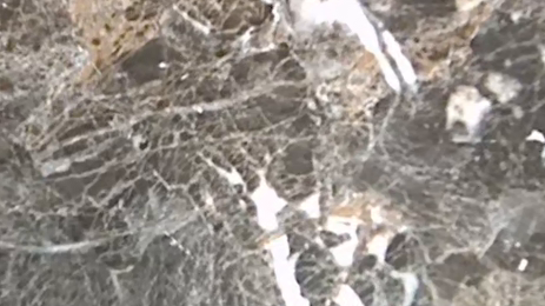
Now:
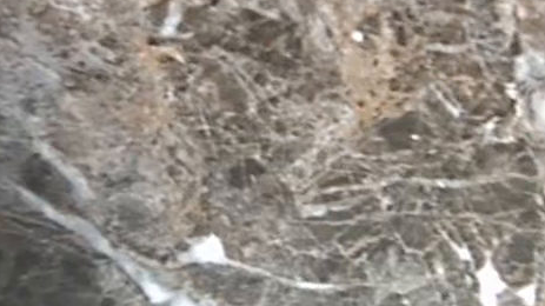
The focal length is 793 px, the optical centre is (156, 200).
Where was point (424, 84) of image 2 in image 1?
[166, 7]
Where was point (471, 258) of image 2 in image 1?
[242, 180]
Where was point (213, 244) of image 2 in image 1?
out of view
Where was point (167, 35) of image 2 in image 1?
out of view
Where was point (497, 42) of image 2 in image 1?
out of view
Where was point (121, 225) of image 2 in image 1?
out of view
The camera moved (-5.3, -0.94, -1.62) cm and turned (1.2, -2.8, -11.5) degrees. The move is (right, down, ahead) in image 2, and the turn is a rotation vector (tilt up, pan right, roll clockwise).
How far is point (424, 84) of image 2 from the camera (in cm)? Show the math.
In image 1: (166, 7)
Lens distortion: small, but non-square pixels can throw off triangulation
Estimated depth ≈ 21.9 cm
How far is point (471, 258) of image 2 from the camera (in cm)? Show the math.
In image 1: (242, 180)
Lens distortion: small
Without the rotation = (242, 180) rotated by (-1.2, 2.8, 11.5) degrees = (282, 218)
Parallax in x = 282 - 471 = -189 px
Pixels from centre = 282 - 156 = 126 px
Depth = (focal length · move right - pixels from centre · move ahead) / parallax = (793 · (-5.3) - 126 · (-1.62)) / (-189) = (-4202.9 - (-204.12)) / (-189) = -3998.78 / (-189) = 21.2 cm
